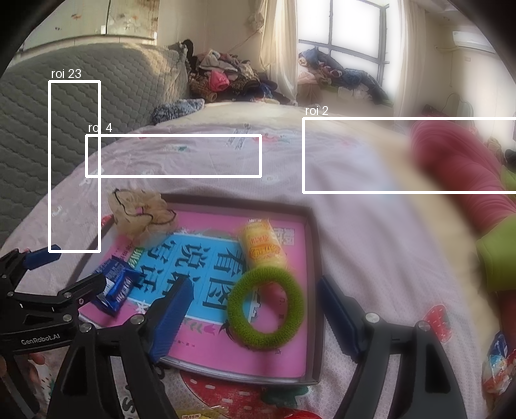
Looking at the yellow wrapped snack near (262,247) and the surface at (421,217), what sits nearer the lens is the yellow wrapped snack near (262,247).
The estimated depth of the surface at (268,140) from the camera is 55.2 centimetres.
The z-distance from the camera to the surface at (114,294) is 16.8 centimetres.
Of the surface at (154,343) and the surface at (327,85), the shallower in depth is the surface at (154,343).
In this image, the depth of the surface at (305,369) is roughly 14.2 centimetres.
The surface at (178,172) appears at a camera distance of 38.7 centimetres.
